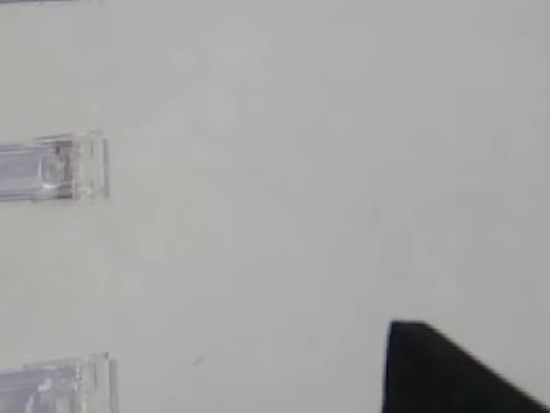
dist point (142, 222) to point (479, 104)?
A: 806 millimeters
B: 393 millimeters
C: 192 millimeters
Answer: C
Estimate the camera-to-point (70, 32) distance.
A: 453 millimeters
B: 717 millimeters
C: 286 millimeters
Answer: A
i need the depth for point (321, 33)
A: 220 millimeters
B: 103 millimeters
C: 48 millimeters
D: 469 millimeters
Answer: D
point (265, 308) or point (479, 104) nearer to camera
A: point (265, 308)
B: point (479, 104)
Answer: A
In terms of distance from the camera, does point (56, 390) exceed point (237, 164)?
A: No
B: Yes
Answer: A
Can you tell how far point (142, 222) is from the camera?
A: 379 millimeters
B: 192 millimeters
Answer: A
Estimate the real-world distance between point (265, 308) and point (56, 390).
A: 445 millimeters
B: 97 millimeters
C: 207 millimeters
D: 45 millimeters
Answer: B
